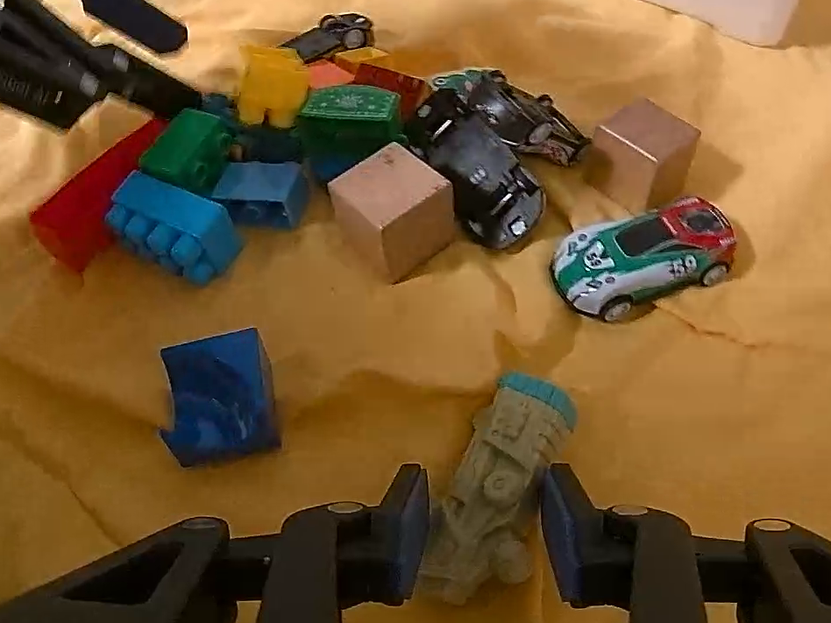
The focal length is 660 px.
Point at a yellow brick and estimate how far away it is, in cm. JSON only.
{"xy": [271, 86], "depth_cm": 20.5}
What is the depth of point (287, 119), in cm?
21.4
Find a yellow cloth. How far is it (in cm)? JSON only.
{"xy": [798, 406], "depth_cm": 17.6}
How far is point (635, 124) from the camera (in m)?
0.212
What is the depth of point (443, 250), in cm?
20.8
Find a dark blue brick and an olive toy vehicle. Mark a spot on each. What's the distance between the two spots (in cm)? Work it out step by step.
Dark blue brick: at (221, 399), depth ≈ 16.4 cm
Olive toy vehicle: at (500, 486), depth ≈ 15.1 cm
Difference across the image ≈ 7.6 cm
Depth difference = 16.4 - 15.1 = 1.3 cm
Total distance = sqrt(difference across the image^2 + depth difference^2) = sqrt(7.6^2 + 1.3^2) = 7.7 cm
